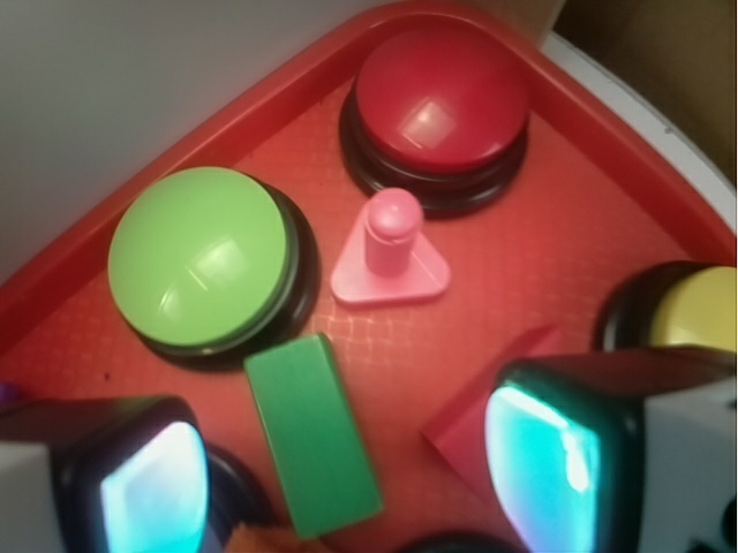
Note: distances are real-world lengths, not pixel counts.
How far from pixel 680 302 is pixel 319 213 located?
146 mm

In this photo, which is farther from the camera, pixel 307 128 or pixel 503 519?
pixel 307 128

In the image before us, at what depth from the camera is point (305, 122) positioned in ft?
0.621

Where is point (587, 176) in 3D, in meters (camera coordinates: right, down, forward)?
(0.113, -0.050, 0.176)

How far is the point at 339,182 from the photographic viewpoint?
180 mm

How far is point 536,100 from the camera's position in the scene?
0.597ft

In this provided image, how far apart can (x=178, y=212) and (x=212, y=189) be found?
1.5cm

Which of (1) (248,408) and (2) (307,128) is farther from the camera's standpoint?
(2) (307,128)

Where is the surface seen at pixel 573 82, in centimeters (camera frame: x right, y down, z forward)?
(10.6, -9.5, 17.2)

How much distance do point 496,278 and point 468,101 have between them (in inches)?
2.92

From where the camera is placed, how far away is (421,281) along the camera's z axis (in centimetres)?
15.1

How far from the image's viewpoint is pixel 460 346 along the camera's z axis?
158mm

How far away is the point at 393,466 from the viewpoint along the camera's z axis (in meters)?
0.147

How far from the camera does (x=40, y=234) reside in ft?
0.520

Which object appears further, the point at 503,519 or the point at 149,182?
the point at 149,182

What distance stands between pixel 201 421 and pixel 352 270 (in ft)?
0.291

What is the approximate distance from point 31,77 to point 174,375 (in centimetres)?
12.2

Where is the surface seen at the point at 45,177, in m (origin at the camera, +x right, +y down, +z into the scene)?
(-0.122, -0.042, 0.143)

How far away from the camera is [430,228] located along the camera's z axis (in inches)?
6.75

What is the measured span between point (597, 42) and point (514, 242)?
0.144 metres

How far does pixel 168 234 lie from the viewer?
0.454 ft
